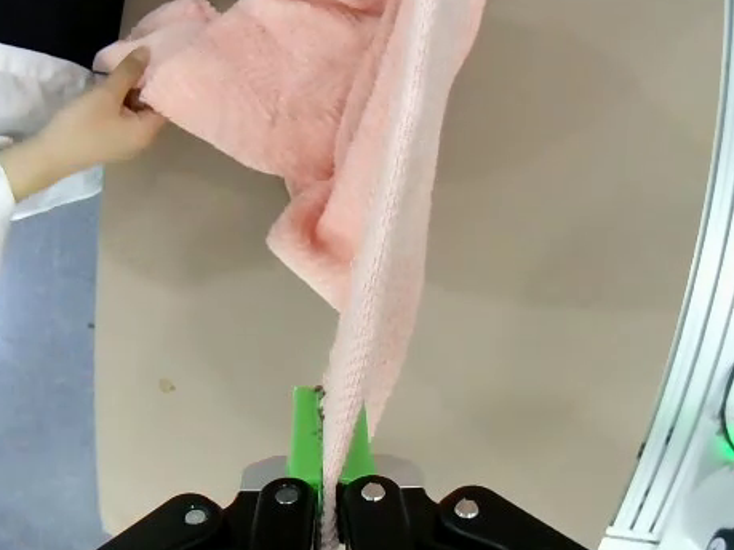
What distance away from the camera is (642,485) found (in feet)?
2.146

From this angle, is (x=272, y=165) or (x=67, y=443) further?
(x=67, y=443)

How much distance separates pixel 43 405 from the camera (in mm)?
1785

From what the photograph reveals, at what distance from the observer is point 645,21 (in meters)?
0.438

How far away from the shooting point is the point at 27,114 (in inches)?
18.00

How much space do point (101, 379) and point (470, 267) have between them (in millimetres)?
440

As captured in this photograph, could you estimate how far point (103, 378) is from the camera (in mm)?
626

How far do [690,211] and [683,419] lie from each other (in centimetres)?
30.3

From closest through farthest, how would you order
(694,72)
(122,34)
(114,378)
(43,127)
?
(694,72)
(43,127)
(122,34)
(114,378)

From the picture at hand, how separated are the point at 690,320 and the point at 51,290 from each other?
1.762 m

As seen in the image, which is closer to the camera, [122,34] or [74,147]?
[74,147]

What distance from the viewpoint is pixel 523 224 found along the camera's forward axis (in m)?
0.497

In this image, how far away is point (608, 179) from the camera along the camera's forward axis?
1.552ft

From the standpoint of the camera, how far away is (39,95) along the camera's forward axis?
461mm

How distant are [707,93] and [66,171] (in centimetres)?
57.1

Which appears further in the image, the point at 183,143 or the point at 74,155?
the point at 183,143

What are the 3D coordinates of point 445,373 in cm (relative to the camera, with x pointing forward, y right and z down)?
(53.7, 7.4, 9.2)

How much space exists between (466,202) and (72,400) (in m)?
1.712

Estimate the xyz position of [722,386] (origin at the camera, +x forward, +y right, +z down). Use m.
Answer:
(0.610, 0.435, 0.136)

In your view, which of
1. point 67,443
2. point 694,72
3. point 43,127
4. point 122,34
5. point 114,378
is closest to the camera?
point 694,72

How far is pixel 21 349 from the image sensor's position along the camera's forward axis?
1.766 m

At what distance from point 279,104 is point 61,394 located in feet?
5.513

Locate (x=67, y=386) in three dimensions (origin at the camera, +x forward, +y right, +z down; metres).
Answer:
(1.740, -0.995, 0.377)
